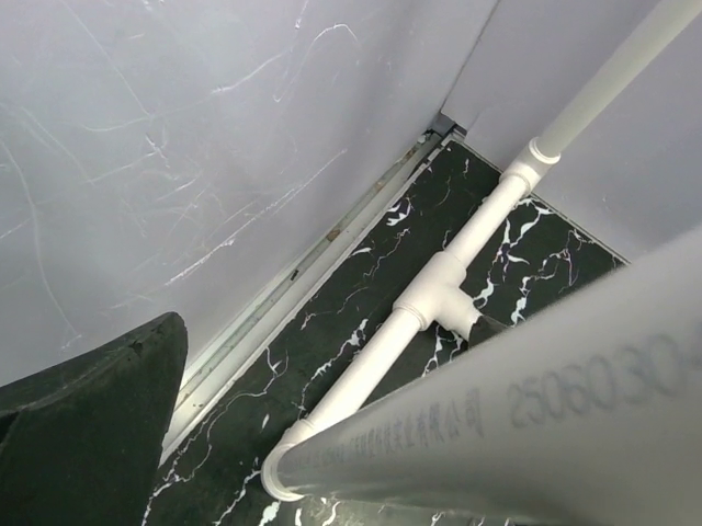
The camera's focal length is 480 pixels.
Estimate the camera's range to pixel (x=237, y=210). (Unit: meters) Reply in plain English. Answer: 0.239 m from the camera.
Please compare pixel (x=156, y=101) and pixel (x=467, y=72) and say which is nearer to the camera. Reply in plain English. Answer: Pixel (x=156, y=101), it seems.
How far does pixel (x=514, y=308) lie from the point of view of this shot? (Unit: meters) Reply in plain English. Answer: Around 0.440 m.
